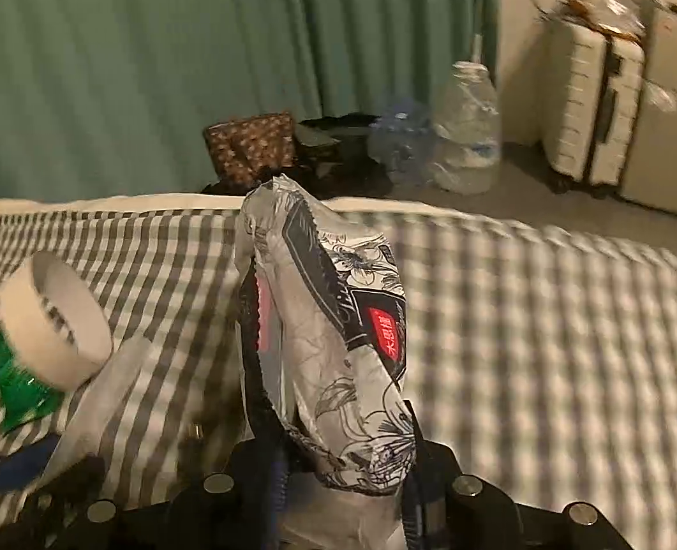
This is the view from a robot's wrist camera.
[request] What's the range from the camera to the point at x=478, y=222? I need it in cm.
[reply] 22.6
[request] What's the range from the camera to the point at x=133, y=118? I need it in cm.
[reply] 88.2
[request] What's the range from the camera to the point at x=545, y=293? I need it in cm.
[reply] 19.6
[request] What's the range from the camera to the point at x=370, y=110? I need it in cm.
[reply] 182.1
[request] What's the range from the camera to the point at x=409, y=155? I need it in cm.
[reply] 131.5
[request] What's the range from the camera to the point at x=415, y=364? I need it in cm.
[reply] 18.5
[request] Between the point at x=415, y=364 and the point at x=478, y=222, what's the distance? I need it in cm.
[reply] 9.8
